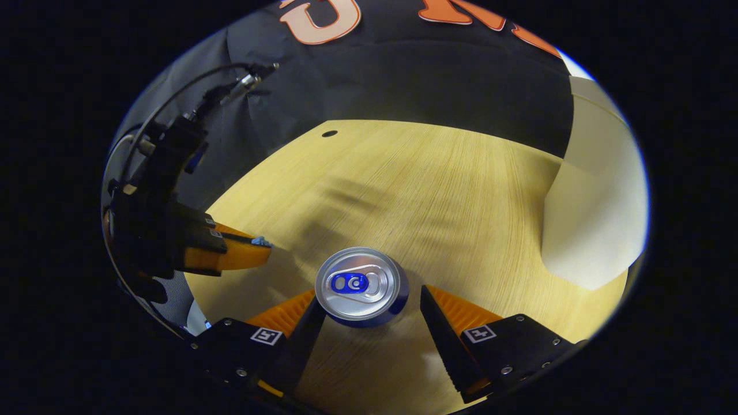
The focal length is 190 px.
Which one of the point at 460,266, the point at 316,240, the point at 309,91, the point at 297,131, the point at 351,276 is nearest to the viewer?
the point at 351,276

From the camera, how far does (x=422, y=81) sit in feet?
1.125

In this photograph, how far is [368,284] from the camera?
120mm

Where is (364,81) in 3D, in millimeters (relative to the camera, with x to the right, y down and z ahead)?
(-19, -444, 416)

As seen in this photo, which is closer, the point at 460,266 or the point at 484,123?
the point at 460,266

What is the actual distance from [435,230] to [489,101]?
0.392 meters

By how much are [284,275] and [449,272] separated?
231mm

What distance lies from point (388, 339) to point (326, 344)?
7.6cm

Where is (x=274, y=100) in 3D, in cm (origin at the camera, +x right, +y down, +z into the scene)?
(-39.1, -52.2, 53.8)

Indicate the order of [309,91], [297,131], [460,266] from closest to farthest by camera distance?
1. [460,266]
2. [309,91]
3. [297,131]

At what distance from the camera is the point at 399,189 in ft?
1.038

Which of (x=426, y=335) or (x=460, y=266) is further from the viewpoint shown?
(x=460, y=266)

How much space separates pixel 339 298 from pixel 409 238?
15.3 centimetres

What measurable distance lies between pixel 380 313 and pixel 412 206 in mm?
210

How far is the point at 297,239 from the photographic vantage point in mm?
286

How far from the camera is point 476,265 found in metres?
0.199

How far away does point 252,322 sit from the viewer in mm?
78

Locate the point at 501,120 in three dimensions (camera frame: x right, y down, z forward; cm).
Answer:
(33.8, -27.0, 32.4)

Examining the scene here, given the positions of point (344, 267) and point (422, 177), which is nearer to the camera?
point (344, 267)

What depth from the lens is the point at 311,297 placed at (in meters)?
0.129

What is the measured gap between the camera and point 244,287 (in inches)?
9.04

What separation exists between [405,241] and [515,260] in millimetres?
165

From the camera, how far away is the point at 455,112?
38.7 cm
